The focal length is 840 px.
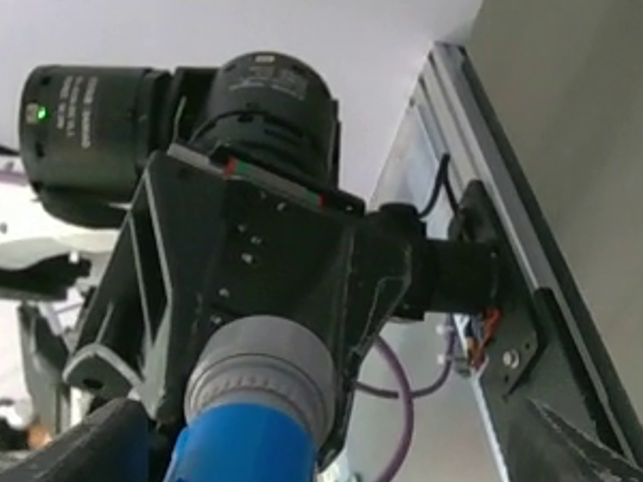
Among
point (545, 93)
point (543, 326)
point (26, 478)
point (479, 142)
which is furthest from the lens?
point (479, 142)

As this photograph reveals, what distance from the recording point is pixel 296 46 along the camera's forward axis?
2.931ft

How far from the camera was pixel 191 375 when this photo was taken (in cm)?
18.1

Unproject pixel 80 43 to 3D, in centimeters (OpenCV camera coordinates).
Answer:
(-24.1, -19.6, 86.2)

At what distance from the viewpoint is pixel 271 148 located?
0.974ft

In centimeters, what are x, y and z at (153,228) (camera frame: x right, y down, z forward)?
(-4.8, -0.3, 24.0)

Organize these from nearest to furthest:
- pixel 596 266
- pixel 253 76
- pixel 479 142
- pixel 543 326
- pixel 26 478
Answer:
pixel 26 478
pixel 253 76
pixel 596 266
pixel 543 326
pixel 479 142

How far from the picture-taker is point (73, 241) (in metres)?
0.47

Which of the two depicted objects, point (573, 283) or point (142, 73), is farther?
point (573, 283)

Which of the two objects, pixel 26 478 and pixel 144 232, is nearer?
pixel 26 478

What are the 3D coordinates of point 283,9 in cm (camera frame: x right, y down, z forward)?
(-3.7, -23.1, 86.4)

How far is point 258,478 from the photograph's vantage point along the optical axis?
14.1 cm

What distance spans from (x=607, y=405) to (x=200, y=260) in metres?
0.42

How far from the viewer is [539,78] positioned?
2.270 feet

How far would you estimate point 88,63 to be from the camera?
34.48 inches

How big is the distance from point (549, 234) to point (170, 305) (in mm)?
498

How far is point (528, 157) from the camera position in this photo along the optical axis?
2.280ft

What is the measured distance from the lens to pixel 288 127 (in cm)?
31.3

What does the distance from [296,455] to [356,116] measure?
2.714ft

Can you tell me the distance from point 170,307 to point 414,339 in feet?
2.31

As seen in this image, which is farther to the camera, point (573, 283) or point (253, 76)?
point (573, 283)

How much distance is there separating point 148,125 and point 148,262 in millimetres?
114

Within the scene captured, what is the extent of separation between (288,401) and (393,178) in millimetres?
828
